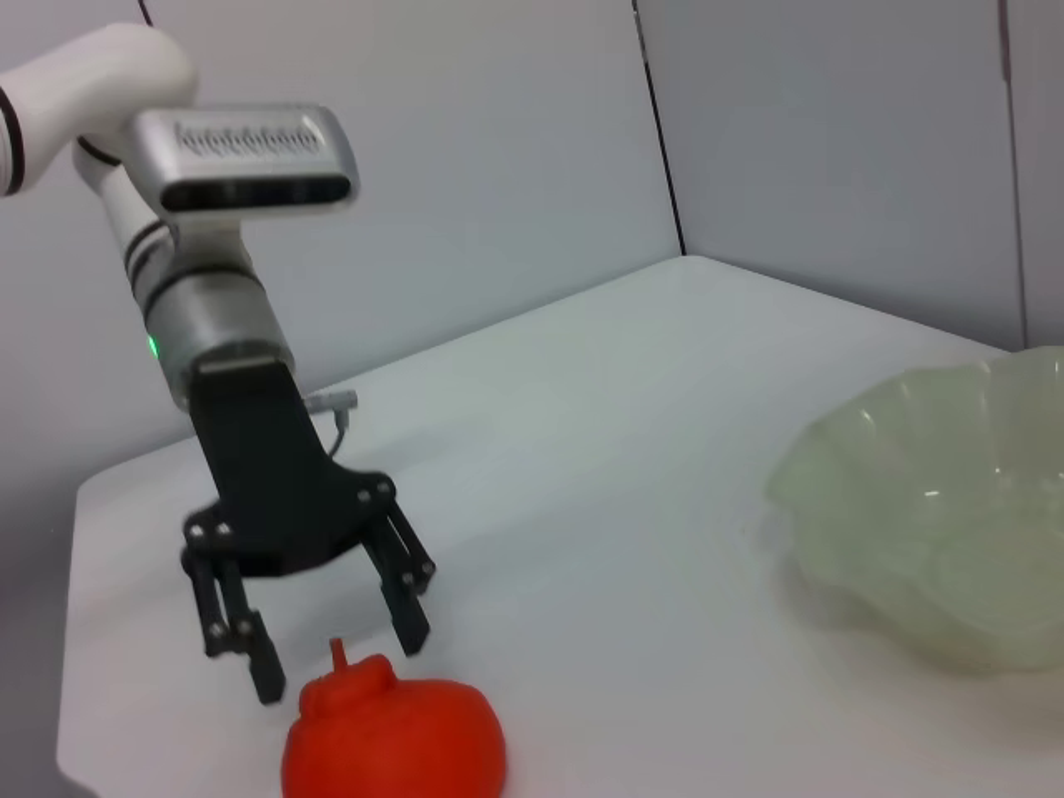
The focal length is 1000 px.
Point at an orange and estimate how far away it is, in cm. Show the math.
Location: (394, 742)
Opposite edges: (296, 718), (497, 718)
Span in pixels = 497 − 296 = 201 px
Physical span ≈ 7.9 cm
Distance from the camera = focal length × physical span / span in pixels = 1000 × 7.9 / 201 = 39.3 cm
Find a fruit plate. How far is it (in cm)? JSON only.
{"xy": [933, 501], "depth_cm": 50.6}
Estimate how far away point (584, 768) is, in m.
0.415
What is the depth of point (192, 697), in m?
0.527
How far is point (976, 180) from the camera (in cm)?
64.9
